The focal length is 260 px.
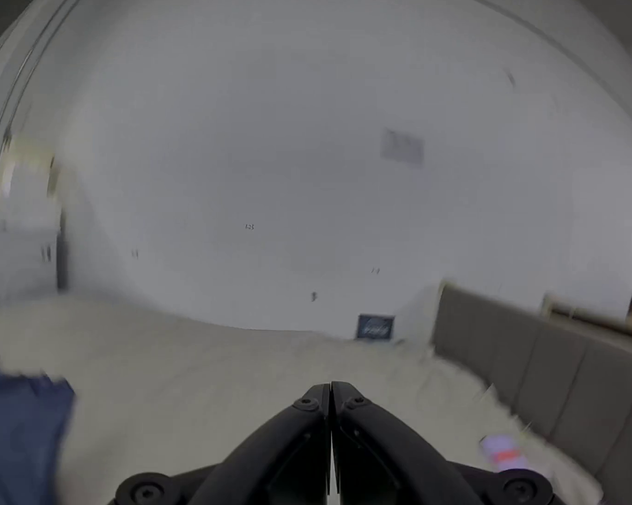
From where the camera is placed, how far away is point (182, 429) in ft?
1.364

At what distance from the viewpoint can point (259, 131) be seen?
1.194 m

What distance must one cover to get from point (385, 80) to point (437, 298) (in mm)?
1172

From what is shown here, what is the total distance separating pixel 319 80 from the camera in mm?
1188

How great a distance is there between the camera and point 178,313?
1207 millimetres

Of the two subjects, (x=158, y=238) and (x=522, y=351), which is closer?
(x=522, y=351)

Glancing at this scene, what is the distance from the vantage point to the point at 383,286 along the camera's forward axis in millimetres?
1203

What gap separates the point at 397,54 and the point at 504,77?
772 mm

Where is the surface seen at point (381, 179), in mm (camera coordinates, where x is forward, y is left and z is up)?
(1196, -306, 352)

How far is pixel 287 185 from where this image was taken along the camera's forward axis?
1.199 m

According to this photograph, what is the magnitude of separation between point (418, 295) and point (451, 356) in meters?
0.380

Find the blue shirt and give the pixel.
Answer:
(1,435)

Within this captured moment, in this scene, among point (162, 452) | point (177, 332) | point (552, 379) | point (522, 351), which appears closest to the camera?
point (162, 452)

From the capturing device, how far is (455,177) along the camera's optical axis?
1.195 m

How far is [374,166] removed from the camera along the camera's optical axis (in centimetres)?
119.6

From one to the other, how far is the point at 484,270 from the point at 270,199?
1.156 meters

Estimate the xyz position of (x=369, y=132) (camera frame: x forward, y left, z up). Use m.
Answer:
(1.193, -0.255, 0.593)

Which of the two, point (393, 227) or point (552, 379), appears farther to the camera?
point (393, 227)
